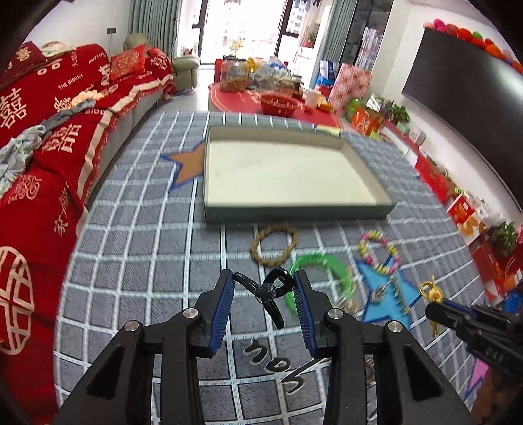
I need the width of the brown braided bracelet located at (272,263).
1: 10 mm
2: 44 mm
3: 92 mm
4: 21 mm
2
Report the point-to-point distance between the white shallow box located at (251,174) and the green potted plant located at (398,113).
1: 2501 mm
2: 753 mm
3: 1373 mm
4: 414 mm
1
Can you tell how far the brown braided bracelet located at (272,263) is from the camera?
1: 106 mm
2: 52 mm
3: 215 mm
3
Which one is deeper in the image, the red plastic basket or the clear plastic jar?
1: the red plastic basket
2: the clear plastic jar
2
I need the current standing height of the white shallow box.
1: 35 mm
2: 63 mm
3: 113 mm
1
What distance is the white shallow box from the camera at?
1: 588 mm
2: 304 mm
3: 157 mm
2
